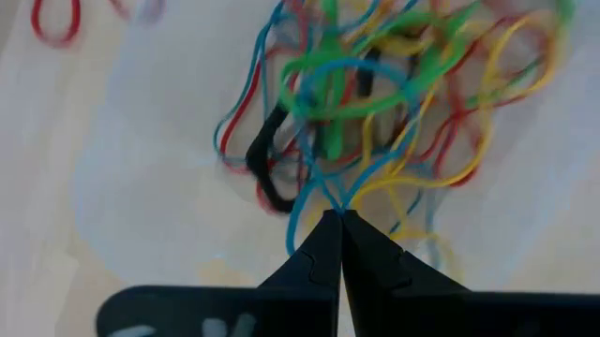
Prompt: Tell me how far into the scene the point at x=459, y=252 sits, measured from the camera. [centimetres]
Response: 15.7 cm

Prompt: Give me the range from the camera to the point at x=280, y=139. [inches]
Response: 6.2 in

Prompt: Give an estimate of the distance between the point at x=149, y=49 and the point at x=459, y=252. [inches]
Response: 7.9 in

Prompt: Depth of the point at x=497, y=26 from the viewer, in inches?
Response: 5.5 in

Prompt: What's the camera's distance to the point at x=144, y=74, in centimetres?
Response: 17.0 cm

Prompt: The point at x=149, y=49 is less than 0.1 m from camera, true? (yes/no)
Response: no

